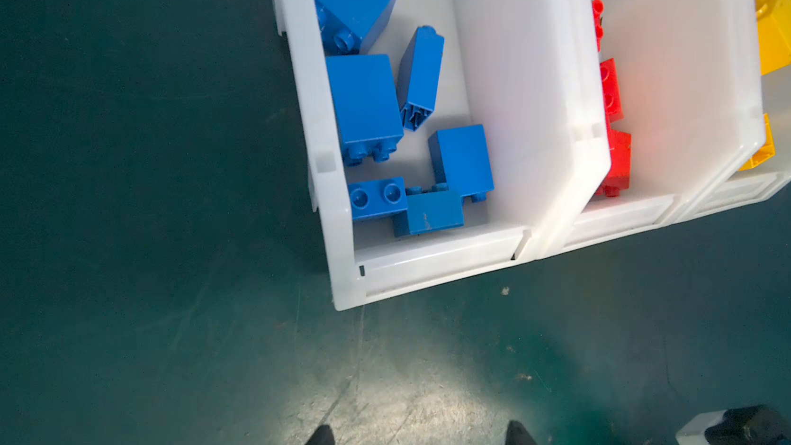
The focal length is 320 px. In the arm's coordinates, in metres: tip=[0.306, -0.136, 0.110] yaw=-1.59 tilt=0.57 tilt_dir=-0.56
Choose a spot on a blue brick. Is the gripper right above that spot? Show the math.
Blue brick: at (419, 68)
Where the gripper would land: (362, 338)
Gap right in the picture ~ 0.025 m
Gap up in the picture ~ 0.141 m
Picture right, in the arm's axes = (cos(yaw), sin(yaw)) = (cos(-1.59), sin(-1.59)) = (-0.019, -1.000)
Picture up, in the arm's axes = (-sin(yaw), cos(yaw)) = (1.000, -0.019)
Move = gap right * picture right + gap up * picture up = 0.025 * (-0.019, -1.000) + 0.141 * (1.000, -0.019) = (0.141, -0.028) m
New position = tip + move = (0.306, -0.136) + (0.141, -0.028) = (0.447, -0.164) m
Length of the move = sqrt(0.141**2 + (-0.028)**2) = 0.144 m
Lined up (within 0.02 m)? 0.144 >= 0.02, so no
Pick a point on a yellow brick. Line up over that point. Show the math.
Yellow brick: at (782, 26)
Where the gripper would land: (362, 338)
Gap right in the picture ~ 0.269 m
Gap up in the picture ~ 0.190 m
Picture right, in the arm's axes = (cos(yaw), sin(yaw)) = (cos(-1.59), sin(-1.59)) = (-0.019, -1.000)
Picture up, in the arm's axes = (-sin(yaw), cos(yaw)) = (1.000, -0.019)
Move = gap right * picture right + gap up * picture up = 0.269 * (-0.019, -1.000) + 0.190 * (1.000, -0.019) = (0.185, -0.273) m
New position = tip + move = (0.306, -0.136) + (0.185, -0.273) = (0.491, -0.409) m
Length of the move = sqrt(0.185**2 + (-0.273)**2) = 0.330 m
Already lined up (within 0.02 m)? 0.330 >= 0.02, so no
